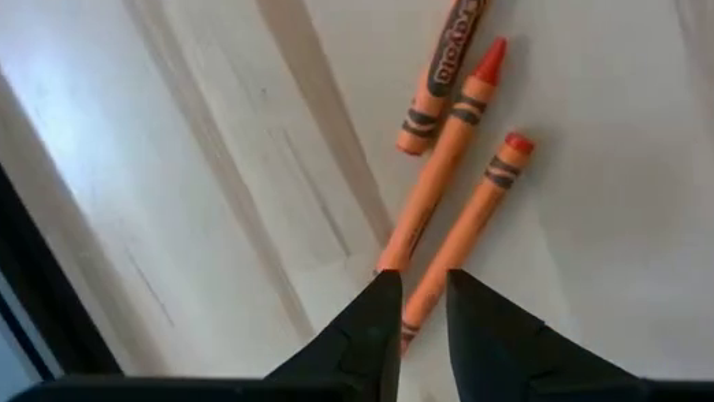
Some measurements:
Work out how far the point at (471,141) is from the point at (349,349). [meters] I'd say 0.078 meters.
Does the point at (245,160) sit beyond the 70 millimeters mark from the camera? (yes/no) Yes.
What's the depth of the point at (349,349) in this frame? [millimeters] Its depth is about 65 millimeters.
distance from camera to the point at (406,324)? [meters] It's roughly 0.142 meters from the lens.
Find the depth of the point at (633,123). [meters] 0.111 meters, roughly.
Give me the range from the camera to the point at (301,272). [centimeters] That's 15.2 centimeters.
